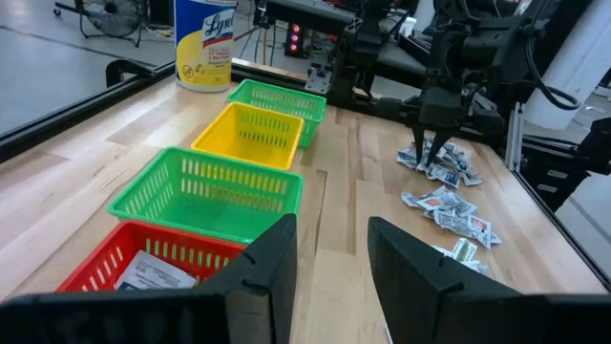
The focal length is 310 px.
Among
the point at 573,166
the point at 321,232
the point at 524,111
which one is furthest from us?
the point at 573,166

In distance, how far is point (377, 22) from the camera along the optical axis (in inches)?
24.02

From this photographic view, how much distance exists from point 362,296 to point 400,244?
0.236 metres

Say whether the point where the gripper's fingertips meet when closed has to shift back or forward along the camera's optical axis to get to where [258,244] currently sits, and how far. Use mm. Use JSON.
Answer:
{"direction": "back", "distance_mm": 29}

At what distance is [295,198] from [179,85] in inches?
17.21

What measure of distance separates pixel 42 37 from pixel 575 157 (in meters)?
4.148

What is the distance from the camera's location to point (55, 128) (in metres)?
0.399

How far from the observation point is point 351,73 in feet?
2.183

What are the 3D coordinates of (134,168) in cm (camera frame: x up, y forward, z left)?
(0.8, 38.0, 21.5)

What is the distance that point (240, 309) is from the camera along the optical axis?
4.2 centimetres

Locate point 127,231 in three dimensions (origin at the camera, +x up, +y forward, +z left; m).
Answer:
(-0.044, 0.237, 0.139)

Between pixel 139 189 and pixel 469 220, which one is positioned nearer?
pixel 139 189

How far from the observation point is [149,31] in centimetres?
379.0

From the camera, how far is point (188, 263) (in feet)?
0.817

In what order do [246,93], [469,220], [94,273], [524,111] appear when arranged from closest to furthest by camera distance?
1. [94,273]
2. [469,220]
3. [246,93]
4. [524,111]

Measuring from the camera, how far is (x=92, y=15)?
3317 millimetres

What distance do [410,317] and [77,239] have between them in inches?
12.45

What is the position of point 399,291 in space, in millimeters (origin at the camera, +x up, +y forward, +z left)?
(-30, 79, -23)

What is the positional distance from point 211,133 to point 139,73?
0.293 m

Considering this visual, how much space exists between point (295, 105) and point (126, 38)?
3845mm

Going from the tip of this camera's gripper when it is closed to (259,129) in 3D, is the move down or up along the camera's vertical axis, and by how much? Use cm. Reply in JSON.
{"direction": "up", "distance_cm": 8.9}

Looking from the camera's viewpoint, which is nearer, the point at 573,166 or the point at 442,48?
the point at 442,48

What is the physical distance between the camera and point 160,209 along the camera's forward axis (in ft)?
1.048

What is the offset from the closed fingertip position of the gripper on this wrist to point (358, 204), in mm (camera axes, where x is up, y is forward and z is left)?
(-20, 306, -57)

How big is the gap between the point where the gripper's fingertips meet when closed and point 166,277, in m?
0.191

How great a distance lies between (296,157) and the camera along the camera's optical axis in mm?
483

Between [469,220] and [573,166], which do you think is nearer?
[469,220]
